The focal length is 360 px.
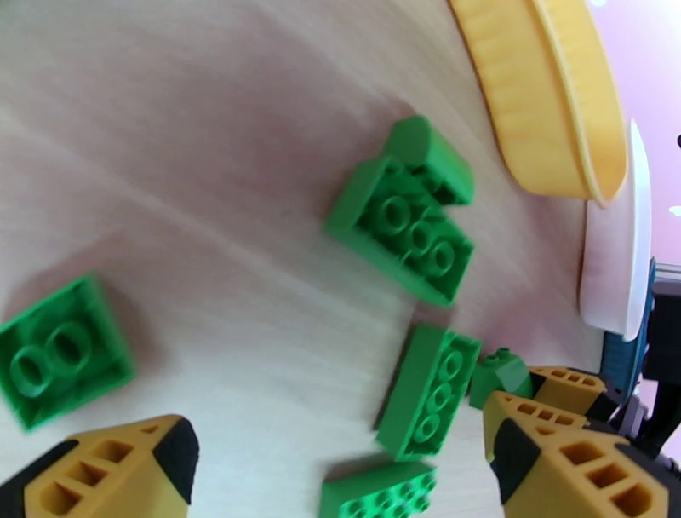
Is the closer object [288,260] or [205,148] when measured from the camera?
[205,148]

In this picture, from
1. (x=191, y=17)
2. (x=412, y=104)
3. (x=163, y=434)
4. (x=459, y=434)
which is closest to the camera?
(x=163, y=434)

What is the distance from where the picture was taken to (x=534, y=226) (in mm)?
234

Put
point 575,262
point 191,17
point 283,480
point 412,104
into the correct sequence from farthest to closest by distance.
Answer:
point 575,262 → point 412,104 → point 283,480 → point 191,17

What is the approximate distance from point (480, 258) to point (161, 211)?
167 millimetres

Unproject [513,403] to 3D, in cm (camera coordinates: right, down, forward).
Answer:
(8.9, 7.1, 16.1)

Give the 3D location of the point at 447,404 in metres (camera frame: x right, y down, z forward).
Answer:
(0.052, 0.069, 0.165)

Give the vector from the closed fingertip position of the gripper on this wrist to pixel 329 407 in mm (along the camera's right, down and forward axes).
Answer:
(-8, 13, 58)

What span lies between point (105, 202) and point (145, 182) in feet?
0.05

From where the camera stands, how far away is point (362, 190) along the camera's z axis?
0.12m

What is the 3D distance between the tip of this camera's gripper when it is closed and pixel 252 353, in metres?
0.05

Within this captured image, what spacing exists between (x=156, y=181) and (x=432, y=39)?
160mm

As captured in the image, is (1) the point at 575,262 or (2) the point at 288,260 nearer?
(2) the point at 288,260

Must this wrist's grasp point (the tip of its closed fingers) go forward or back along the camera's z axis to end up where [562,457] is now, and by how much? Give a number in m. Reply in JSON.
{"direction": "back", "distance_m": 0.028}

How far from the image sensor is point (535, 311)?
24.7 cm

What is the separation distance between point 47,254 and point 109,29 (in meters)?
0.08

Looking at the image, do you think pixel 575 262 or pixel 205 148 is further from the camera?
pixel 575 262

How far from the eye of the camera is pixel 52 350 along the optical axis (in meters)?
0.07

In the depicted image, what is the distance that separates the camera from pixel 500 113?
17.9cm

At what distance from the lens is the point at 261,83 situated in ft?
0.39

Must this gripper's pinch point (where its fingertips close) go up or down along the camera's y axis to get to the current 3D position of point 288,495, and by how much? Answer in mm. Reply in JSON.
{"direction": "down", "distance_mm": 58}

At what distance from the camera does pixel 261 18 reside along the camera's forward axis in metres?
0.11

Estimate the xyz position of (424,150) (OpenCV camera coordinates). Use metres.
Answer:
(0.030, -0.044, 0.127)

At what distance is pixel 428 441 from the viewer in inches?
6.31

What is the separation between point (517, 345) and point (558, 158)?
140 mm

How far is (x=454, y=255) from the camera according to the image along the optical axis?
0.16 m
